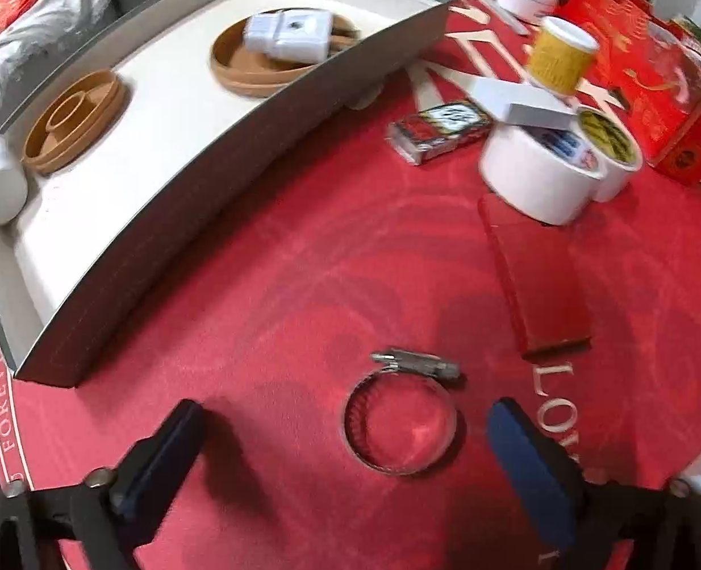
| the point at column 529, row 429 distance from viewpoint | 8.2 centimeters |
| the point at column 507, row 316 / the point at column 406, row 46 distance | 15.0 centimeters |
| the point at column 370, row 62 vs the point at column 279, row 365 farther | the point at column 370, row 62 |
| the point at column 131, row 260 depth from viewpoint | 10.7 centimeters |
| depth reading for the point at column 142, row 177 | 14.1 centimeters |
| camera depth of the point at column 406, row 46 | 15.8 centimeters |
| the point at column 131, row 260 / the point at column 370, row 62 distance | 13.8 centimeters |
